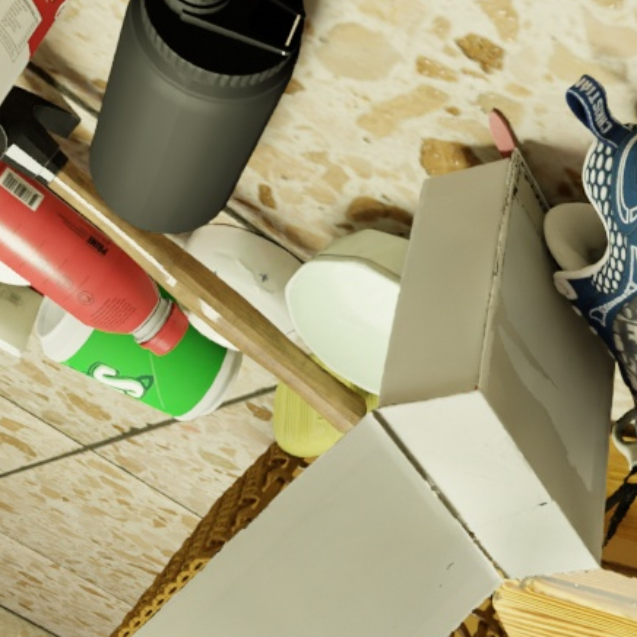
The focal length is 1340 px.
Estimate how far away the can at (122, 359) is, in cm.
100.8
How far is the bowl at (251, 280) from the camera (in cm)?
94.2
